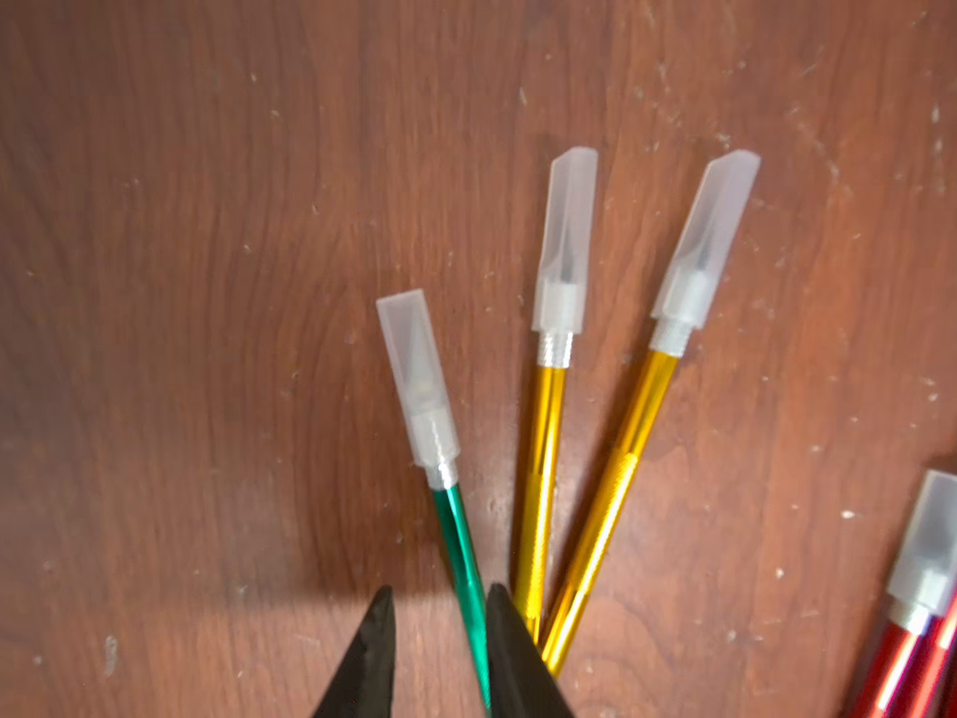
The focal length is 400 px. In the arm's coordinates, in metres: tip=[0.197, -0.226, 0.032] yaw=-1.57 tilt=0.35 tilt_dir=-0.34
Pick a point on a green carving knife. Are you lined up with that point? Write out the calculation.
Green carving knife: at (459, 546)
Where the gripper would land: (435, 548)
Offset right in the image ≈ 0.006 m
Offset up in the image ≈ 0.003 m
Image right, in the arm's axes = (cos(yaw), sin(yaw)) = (cos(-1.57), sin(-1.57)) = (0.001, -1.000)
Image up, in the arm's axes = (-sin(yaw), cos(yaw)) = (1.000, 0.001)
Move = offset right × image right + offset up × image up = 0.006 × (0.001, -1.000) + 0.003 × (1.000, 0.001) = (0.003, -0.006) m
Goal = tip + move = (0.197, -0.226) + (0.003, -0.006) = (0.200, -0.232) m
Distance to move = √(0.003² + (-0.006)²) = 0.007 m
Lined up (within 0.02 m)? 0.007 < 0.02, so yes
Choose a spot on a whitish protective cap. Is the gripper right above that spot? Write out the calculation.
Whitish protective cap: at (413, 366)
Where the gripper would land: (435, 548)
Offset right in the image ≈ -0.006 m
Offset up in the image ≈ 0.050 m
Image right, in the arm's axes = (cos(yaw), sin(yaw)) = (cos(-1.57), sin(-1.57)) = (0.001, -1.000)
Image up, in the arm's axes = (-sin(yaw), cos(yaw)) = (1.000, 0.001)
Move = offset right × image right + offset up × image up = -0.006 × (0.001, -1.000) + 0.050 × (1.000, 0.001) = (0.050, 0.006) m
Goal = tip + move = (0.197, -0.226) + (0.050, 0.006) = (0.247, -0.220) m
Distance to move = √(0.050² + 0.006²) = 0.050 m
Lined up (within 0.02 m)? 0.050 ≥ 0.02, so no
